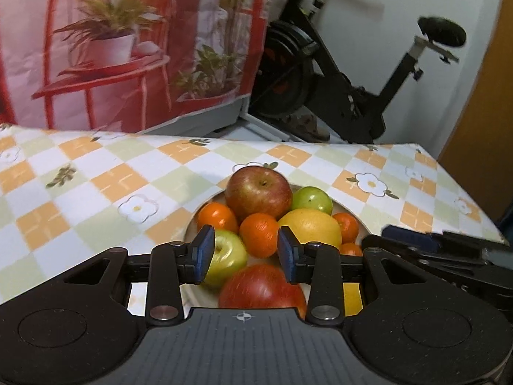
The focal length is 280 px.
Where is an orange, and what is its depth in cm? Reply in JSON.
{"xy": [259, 234], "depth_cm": 22.0}
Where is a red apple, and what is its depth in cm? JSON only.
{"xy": [257, 192], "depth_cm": 25.0}
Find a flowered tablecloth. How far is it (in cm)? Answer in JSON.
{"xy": [66, 194], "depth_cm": 27.8}
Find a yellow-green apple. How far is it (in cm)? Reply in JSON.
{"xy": [224, 258], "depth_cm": 20.5}
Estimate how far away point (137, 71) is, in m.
0.771
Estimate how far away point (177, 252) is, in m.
0.107
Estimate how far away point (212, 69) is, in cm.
103.1
